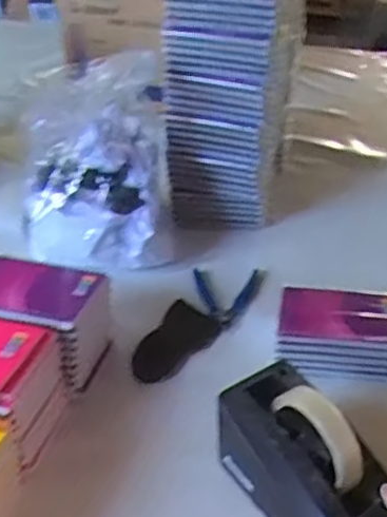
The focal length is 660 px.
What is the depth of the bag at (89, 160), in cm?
80.5
